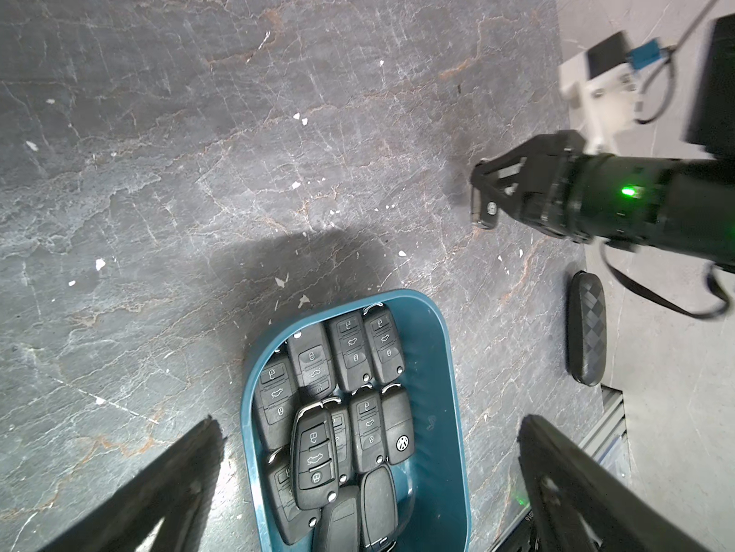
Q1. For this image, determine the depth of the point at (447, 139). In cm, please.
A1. 34.5 cm

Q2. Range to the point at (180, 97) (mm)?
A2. 209 mm

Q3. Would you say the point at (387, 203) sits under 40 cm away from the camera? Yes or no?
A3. yes

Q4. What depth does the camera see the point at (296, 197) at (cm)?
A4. 25.4 cm

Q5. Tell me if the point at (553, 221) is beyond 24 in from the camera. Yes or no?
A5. no

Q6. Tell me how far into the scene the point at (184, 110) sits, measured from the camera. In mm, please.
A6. 211 mm

